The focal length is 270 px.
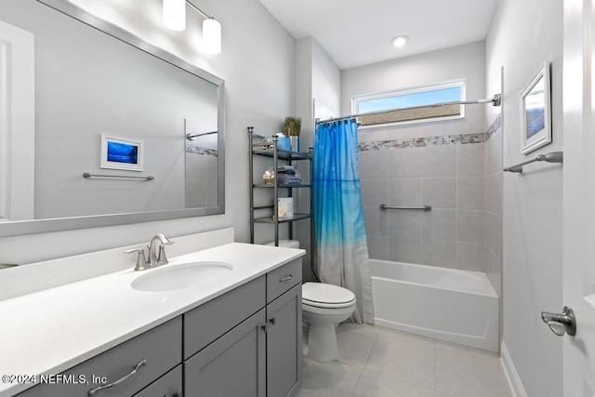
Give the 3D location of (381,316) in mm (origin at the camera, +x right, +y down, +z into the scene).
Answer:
(727, 1020, 2361)

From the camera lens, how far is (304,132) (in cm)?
264

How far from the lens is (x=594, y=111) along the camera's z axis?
0.50 meters

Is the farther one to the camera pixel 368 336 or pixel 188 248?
pixel 368 336

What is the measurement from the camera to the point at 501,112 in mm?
1964

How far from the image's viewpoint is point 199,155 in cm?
160

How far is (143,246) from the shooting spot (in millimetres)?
1271

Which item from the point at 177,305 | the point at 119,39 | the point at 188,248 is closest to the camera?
the point at 177,305

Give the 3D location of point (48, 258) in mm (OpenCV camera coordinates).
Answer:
(-892, 213, 980)

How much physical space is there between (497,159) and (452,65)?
1280 millimetres

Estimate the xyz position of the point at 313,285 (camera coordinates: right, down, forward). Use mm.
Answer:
(126, 675, 2109)

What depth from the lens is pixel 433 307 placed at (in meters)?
2.17

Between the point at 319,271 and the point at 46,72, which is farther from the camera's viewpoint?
the point at 319,271

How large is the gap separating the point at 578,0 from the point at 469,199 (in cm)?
239

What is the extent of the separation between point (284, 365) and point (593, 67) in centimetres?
152

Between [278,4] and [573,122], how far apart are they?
2.20 metres

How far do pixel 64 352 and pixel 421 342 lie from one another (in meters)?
2.26

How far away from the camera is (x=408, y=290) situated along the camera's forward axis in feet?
7.40

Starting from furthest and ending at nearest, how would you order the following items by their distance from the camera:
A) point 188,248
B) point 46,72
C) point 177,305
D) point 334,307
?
point 334,307 → point 188,248 → point 46,72 → point 177,305

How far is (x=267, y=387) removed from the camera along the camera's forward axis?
1.24m

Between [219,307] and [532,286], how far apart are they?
56.6 inches

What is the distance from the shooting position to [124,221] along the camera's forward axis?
1206 mm

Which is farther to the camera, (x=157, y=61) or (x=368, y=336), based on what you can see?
(x=368, y=336)
